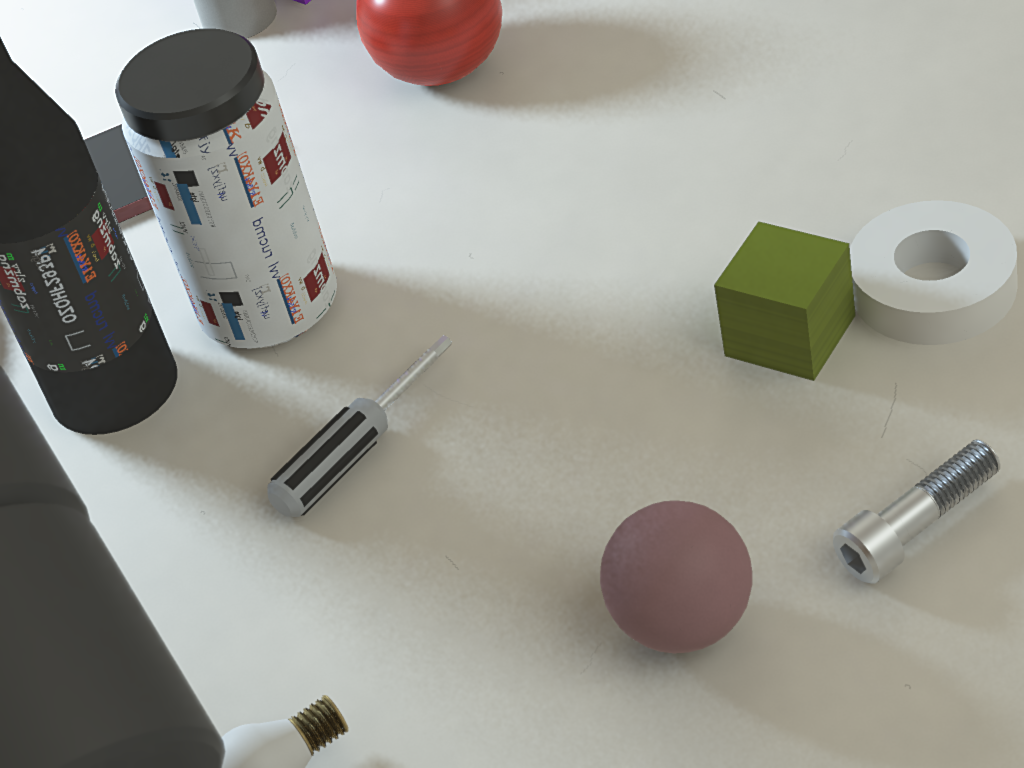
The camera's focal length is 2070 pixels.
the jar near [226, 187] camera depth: 87 cm
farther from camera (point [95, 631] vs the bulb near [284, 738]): the bulb near [284, 738]
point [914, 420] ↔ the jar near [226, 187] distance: 30 cm
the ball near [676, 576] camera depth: 74 cm
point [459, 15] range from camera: 102 cm
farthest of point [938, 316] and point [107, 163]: point [107, 163]
